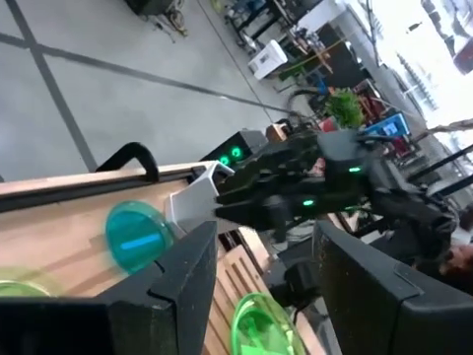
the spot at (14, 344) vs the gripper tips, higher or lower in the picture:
lower
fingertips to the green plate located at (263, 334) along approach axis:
24 centimetres
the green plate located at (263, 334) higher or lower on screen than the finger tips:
lower
